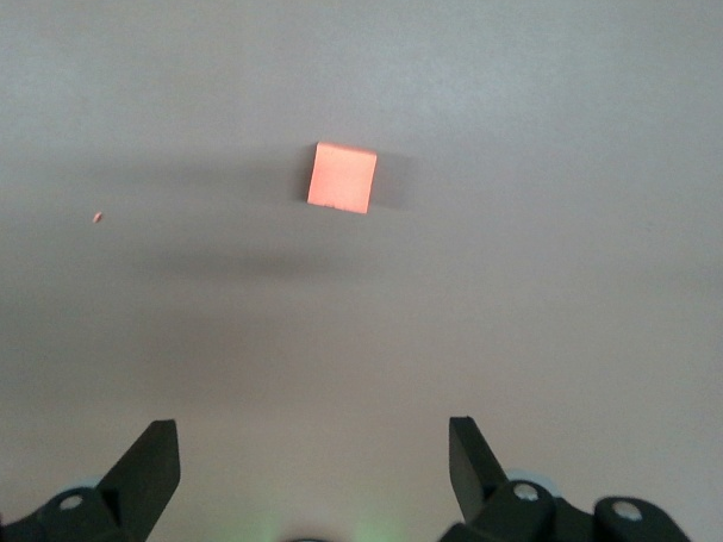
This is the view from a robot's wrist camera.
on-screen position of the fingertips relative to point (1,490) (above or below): Above.
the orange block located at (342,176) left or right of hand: Right.
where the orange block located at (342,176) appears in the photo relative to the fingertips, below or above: Above.
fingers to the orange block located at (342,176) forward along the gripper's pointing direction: 13 in.
